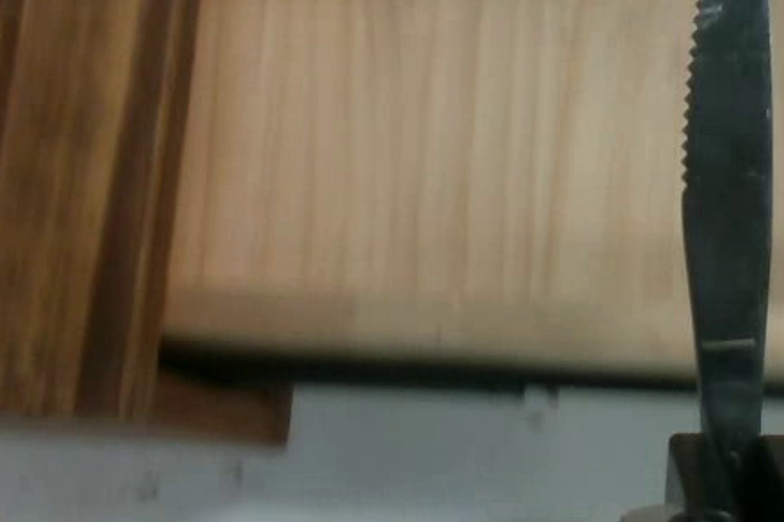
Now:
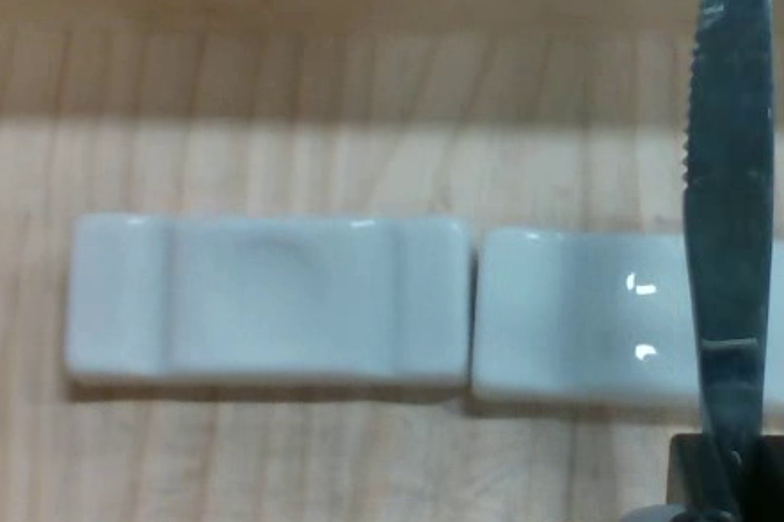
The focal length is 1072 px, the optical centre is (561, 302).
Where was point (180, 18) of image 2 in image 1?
out of view
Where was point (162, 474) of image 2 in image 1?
[448, 22]
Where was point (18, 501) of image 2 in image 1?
[357, 37]
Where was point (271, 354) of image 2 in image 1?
out of view
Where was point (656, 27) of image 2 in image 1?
out of view
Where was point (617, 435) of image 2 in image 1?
hidden
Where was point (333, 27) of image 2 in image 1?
out of view
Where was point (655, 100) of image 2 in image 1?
out of view
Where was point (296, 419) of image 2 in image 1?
out of view
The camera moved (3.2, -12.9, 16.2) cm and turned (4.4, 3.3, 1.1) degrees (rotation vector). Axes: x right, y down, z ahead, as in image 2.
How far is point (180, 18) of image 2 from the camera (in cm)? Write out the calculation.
Same point in image 1: out of view, so can't triangulate
Estimated depth ≈ 32.1 cm
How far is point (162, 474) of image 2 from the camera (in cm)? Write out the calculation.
Same point in image 1: (448, 22)
Lens distortion: small
Corrected for the turn = (448, 22) rotated by (-4.4, -3.3, -1.1) degrees = (383, 109)
Parallax in y = 109 - 474 = -365 px
Pixels from centre = 109 - 302 = -193 px
Depth = (focal length · move down - pixels from centre · move ahead) / parallax = (1072 · (-12.9) - (-193) · 16.2) / (-365) = (-13828.8 - (-3126.6)) / (-365) = -10702.2 / (-365) = 29.3 cm
